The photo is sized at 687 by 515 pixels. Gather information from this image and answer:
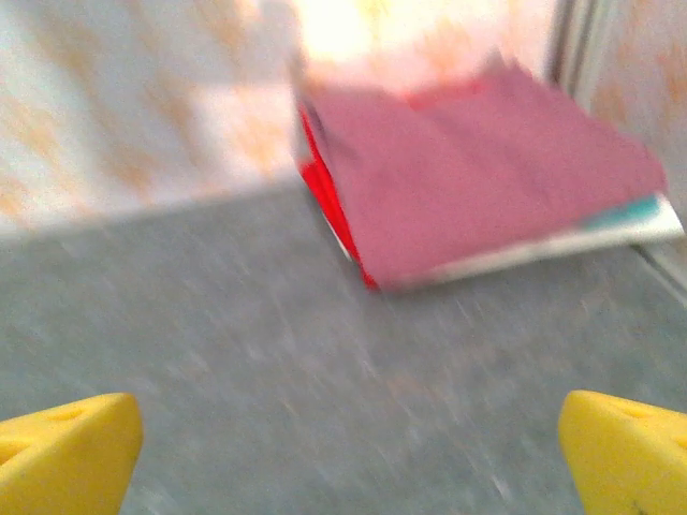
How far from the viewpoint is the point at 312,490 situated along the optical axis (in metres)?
0.23

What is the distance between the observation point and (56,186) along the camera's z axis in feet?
1.49

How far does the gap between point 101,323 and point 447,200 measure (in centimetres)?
28.9

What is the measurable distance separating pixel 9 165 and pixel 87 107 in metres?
0.11

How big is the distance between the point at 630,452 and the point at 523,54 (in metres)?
0.48

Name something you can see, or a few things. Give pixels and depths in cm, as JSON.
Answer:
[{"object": "dark red t-shirt", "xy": [483, 182], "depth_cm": 32.2}]

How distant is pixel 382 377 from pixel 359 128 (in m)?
0.21

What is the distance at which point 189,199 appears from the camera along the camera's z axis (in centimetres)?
45.5

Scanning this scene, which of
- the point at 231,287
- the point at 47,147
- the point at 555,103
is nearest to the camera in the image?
the point at 231,287

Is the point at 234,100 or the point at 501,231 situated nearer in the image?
the point at 501,231

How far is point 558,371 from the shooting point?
0.848 ft

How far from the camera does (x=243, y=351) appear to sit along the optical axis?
0.30 meters

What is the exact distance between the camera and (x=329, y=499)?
221mm

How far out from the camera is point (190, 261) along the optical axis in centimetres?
37.7

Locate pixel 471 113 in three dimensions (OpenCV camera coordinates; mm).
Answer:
(117, -133, 396)

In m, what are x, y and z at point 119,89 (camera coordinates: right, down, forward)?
(-0.223, -0.161, 0.406)

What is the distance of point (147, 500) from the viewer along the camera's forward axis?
23.1cm

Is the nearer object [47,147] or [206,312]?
[206,312]
